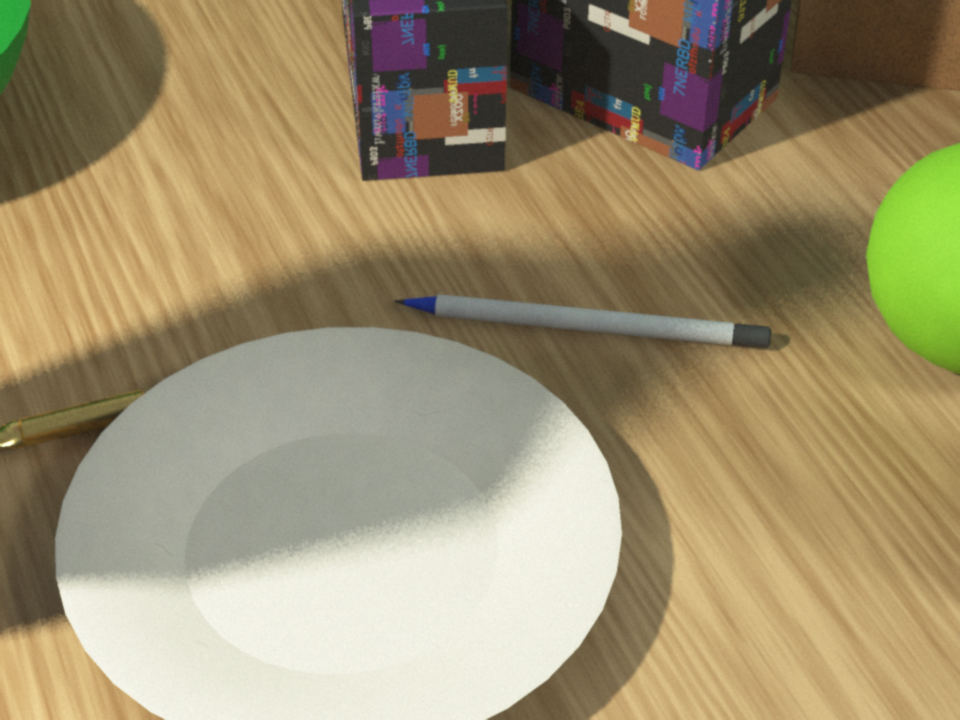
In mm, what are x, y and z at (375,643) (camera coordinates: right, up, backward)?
(-32, -86, -532)

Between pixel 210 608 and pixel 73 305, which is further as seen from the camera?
pixel 73 305

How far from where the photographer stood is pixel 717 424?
23.80 inches

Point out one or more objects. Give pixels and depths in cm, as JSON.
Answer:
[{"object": "box", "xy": [427, 85], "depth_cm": 67.2}]

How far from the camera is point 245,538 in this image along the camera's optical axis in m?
0.56

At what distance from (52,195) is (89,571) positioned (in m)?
0.21

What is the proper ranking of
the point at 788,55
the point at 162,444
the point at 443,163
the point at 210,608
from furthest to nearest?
the point at 788,55 > the point at 443,163 > the point at 162,444 > the point at 210,608

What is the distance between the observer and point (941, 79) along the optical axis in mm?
745

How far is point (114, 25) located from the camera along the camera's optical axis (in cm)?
78.1

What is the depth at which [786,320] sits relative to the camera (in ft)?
2.11

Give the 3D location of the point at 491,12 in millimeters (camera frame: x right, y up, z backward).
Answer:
(4, 129, -653)

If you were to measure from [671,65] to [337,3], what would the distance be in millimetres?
184

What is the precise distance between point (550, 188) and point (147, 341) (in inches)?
6.80

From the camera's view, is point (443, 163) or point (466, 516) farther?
point (443, 163)

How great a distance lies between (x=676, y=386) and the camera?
618 millimetres

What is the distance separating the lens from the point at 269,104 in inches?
29.07

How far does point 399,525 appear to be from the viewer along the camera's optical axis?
0.57 metres

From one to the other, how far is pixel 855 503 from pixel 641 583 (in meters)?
0.08
